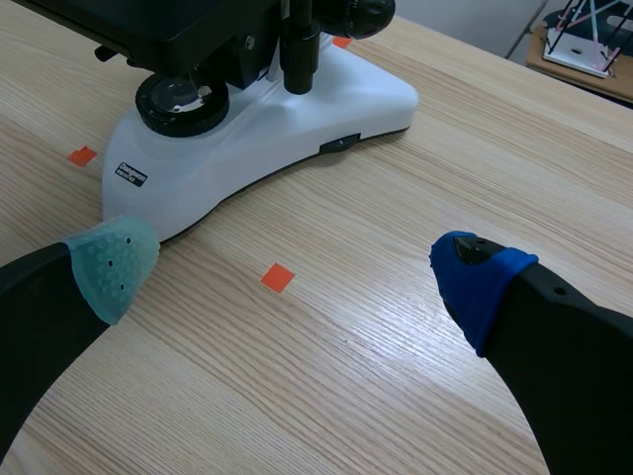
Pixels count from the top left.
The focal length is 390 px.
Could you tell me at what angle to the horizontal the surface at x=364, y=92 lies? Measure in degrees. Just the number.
17
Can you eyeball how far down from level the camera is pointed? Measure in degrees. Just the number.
60
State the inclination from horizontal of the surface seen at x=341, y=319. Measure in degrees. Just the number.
0
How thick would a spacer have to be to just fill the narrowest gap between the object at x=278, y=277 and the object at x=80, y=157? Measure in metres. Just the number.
0.20
